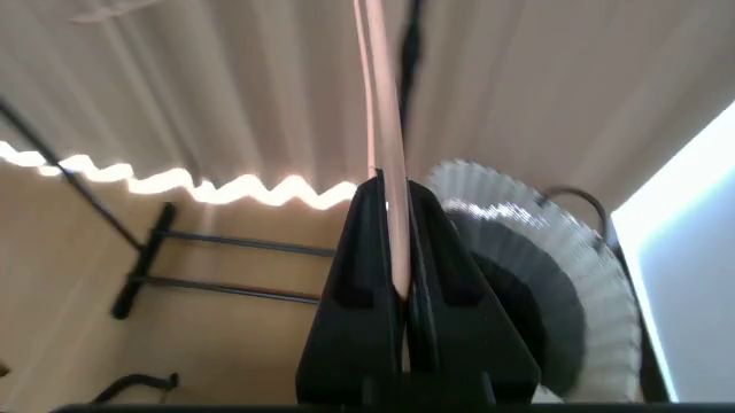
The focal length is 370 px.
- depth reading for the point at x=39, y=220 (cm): 117.3
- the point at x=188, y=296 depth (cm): 106.0
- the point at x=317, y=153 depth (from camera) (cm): 114.3
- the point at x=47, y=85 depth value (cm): 92.3
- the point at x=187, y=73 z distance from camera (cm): 88.3
